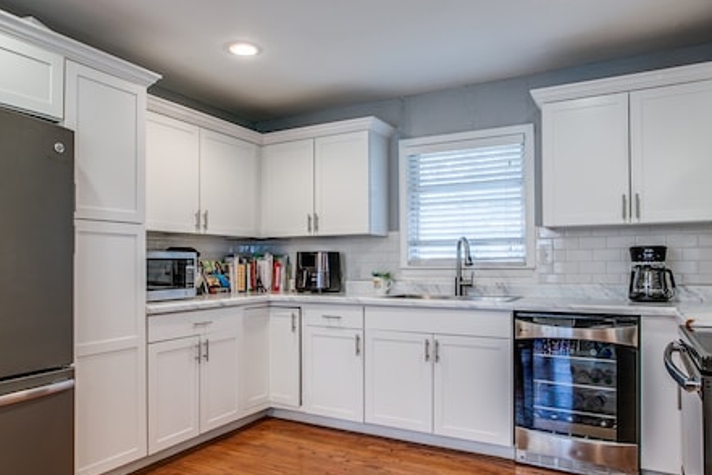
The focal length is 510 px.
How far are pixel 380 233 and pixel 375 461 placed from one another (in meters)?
1.68

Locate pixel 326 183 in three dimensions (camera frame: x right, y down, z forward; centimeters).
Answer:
(-23, -42, 398)

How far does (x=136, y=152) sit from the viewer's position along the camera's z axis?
278 centimetres

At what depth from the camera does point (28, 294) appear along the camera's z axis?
2.09 m

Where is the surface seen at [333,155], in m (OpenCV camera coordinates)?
(-0.17, -0.63, 3.96)

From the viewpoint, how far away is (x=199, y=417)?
3.08 m

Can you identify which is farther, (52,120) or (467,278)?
(467,278)

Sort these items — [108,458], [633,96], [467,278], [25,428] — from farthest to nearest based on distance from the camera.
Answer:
[467,278]
[633,96]
[108,458]
[25,428]

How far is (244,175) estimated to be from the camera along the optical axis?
4.09 m

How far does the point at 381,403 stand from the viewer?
10.9 ft

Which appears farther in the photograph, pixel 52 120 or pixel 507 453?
pixel 507 453

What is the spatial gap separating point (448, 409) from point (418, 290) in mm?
1057

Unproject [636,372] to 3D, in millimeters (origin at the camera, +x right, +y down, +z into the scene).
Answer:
(1466, 705, 2638)

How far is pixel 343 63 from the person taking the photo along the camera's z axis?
337cm

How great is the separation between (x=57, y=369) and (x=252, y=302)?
1487mm

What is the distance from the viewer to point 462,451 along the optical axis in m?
3.10

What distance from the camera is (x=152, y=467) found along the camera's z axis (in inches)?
112

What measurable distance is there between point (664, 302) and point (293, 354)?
7.84 feet

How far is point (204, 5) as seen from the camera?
2.59 meters

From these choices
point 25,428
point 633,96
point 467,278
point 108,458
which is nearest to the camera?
point 25,428

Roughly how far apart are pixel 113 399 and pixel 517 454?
7.37 feet

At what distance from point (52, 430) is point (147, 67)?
2.32 meters

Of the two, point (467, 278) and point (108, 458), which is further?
point (467, 278)
